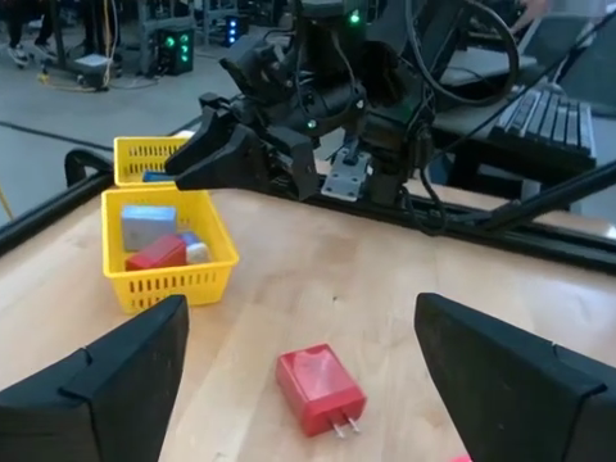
Does the red charger seen at x=325, y=395 appear to the left or to the right of the red block seen at x=164, y=252 in the frame? Answer: right
Would the gripper fingertips be able to reach the yellow bin seen at x=196, y=281 by moving at most 60 cm in a straight line? Reply YES or NO. Answer: YES
fingertips short of the red block seen at x=164, y=252 after moving the gripper 10 cm forward? Reply YES or NO. Answer: YES
Considering only down and up in the image, which one brings the gripper closer to the red charger seen at x=325, y=395? Answer: down
